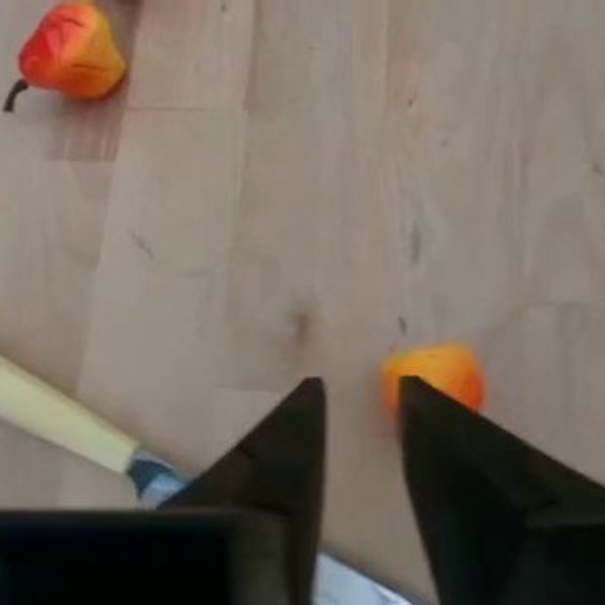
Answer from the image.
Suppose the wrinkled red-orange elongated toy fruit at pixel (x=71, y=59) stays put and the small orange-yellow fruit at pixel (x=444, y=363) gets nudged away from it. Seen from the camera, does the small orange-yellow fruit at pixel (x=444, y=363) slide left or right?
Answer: Right.
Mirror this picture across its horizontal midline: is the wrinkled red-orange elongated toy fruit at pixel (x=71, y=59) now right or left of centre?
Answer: Left.
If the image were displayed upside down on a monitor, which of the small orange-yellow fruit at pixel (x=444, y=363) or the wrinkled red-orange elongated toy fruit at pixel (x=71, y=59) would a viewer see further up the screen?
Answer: The small orange-yellow fruit.
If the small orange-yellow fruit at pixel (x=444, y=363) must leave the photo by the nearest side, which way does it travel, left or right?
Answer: Right.
